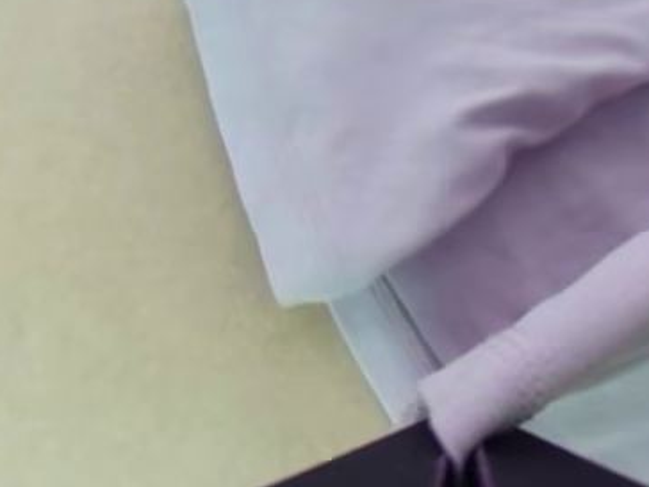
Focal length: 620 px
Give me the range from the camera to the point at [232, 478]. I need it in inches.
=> About 6 in from the camera.
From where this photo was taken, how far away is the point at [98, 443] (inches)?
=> Somewhere near 7 in.
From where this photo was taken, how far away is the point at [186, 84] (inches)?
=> The point at [186, 84] sits about 8 in away.
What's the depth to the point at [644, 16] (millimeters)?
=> It's 189 mm away.
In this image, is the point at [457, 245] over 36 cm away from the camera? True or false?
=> false
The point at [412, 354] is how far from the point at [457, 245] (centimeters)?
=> 3 cm
